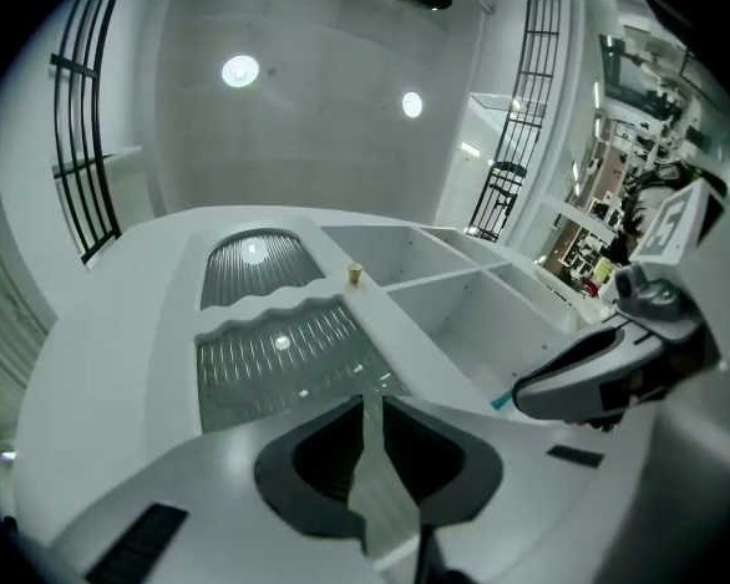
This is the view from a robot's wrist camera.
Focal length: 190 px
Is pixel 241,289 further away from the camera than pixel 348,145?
no
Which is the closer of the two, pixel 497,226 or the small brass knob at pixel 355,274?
the small brass knob at pixel 355,274
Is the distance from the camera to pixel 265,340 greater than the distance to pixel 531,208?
no
